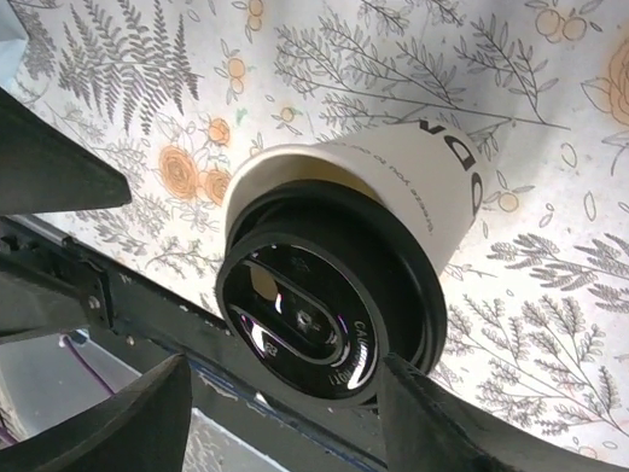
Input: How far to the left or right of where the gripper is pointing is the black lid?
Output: Right 1.2 centimetres.
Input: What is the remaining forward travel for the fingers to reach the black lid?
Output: 2.3 centimetres.
